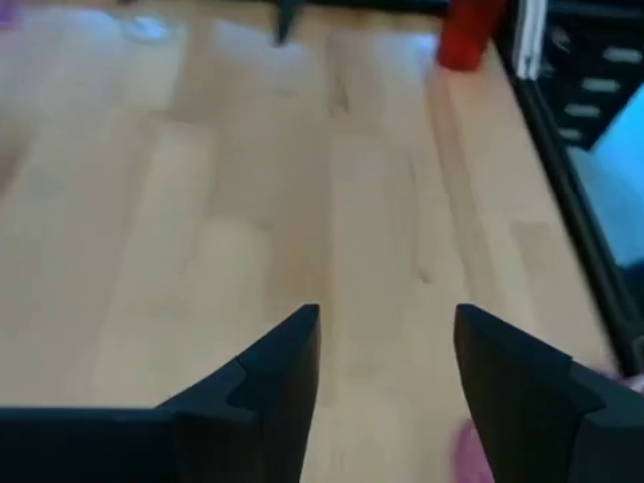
Q1. camera to the surface at (454, 153) distance pls
(Unit: centimetres)
A1. 37.2

Q2. i need the depth for the surface at (507, 420)
(Unit: centimetres)
A2. 7.6

Q3. please estimate depth for the surface at (436, 191)
(Unit: centimetres)
A3. 34.7

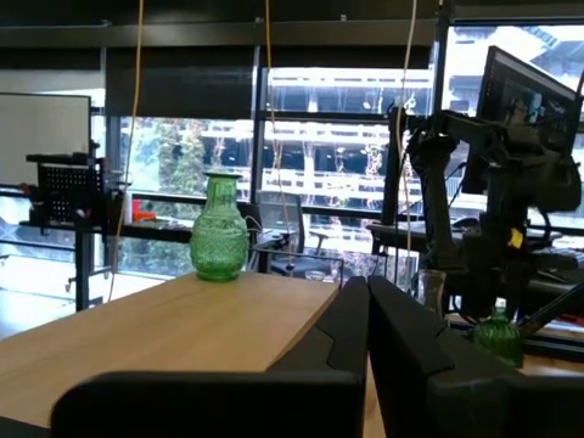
Q4. camera to the surface at (22, 21) distance pls
(Unit: centimetres)
A4. 378.4

Q5. i need the depth for the surface at (16, 285)
(Unit: centimetres)
A5. 367.4

Q6. please estimate depth for the surface at (40, 274)
(Unit: centimetres)
A6. 384.7

